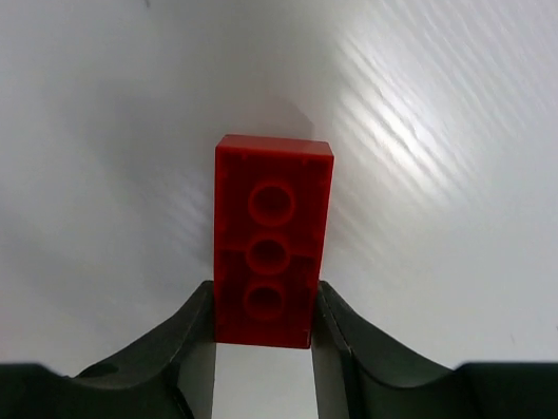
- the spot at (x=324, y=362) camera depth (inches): 4.2
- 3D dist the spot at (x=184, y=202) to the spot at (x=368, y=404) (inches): 4.0
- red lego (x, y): (x=270, y=239)
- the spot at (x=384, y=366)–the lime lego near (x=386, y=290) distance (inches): Not in this picture
